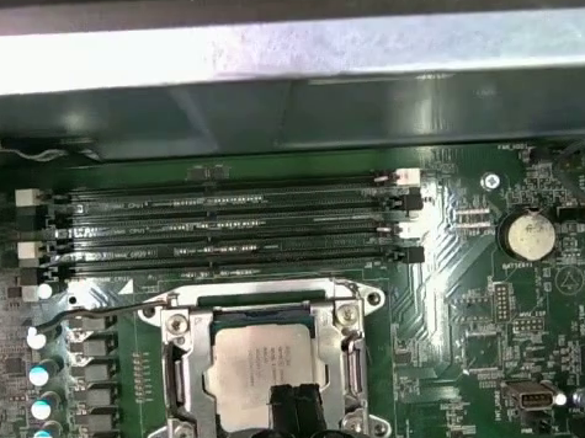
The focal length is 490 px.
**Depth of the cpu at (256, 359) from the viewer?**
~20 cm

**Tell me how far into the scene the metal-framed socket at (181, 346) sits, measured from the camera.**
~20 cm

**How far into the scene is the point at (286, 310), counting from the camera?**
~20 cm

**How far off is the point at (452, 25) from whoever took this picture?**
~6 cm

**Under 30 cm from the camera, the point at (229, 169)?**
yes

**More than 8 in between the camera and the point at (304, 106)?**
no

